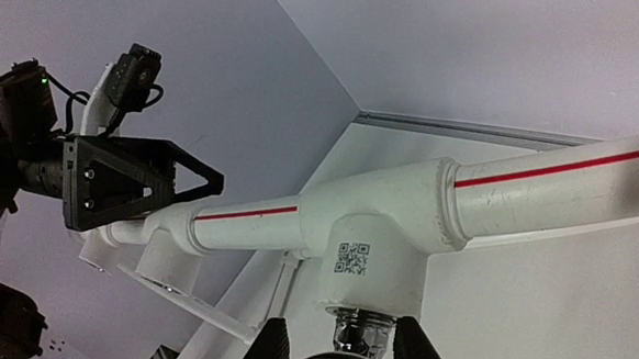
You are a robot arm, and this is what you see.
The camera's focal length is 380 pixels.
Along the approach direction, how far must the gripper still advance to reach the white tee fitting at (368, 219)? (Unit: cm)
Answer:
4.0 cm
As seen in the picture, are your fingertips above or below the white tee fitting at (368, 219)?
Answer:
below
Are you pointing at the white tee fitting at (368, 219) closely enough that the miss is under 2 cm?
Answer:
yes
